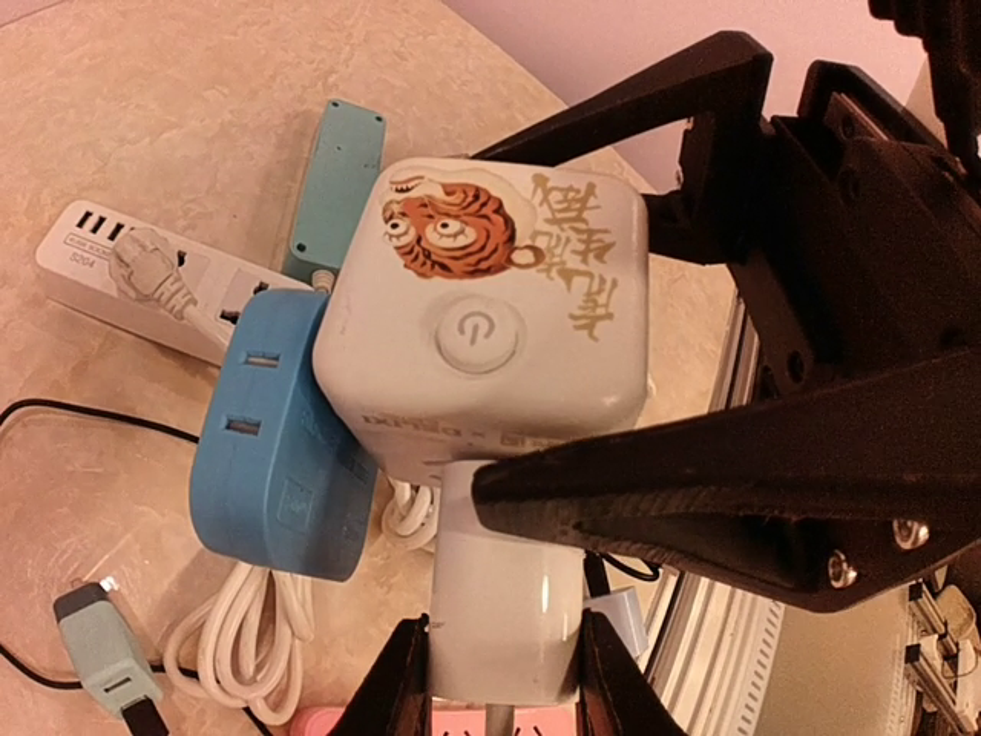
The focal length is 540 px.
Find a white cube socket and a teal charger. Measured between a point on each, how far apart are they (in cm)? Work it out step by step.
White cube socket: pixel (485, 328), depth ≈ 8.4 cm
Teal charger: pixel (281, 476), depth ≈ 8.5 cm
Difference in the image plane ≈ 4.2 cm
Depth difference = 8.5 - 8.4 = 0.1 cm
Straight-line distance = √(difference in the image plane² + depth difference²) = √(4.2² + 0.1²) = 4.2 cm
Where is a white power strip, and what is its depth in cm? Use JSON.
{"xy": [223, 282], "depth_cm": 25.4}
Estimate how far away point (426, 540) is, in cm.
25.7
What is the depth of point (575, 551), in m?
0.088
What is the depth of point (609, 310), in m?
0.086
